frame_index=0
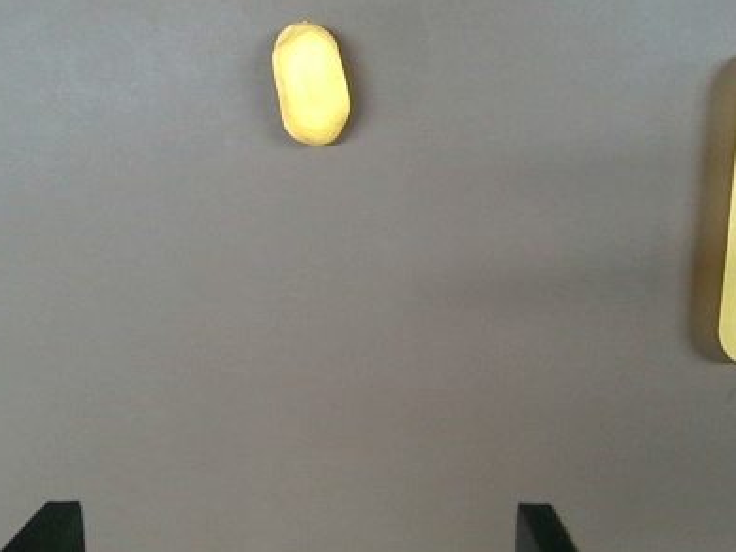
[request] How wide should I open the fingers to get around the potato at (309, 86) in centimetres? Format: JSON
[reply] {"result_cm": 5.6}
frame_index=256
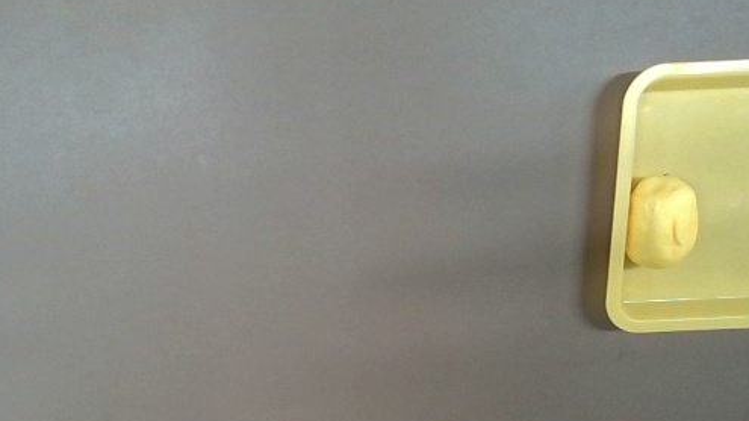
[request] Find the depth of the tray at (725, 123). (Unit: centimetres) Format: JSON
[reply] {"result_cm": 57.0}
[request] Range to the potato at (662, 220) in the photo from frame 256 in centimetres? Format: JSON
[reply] {"result_cm": 55.2}
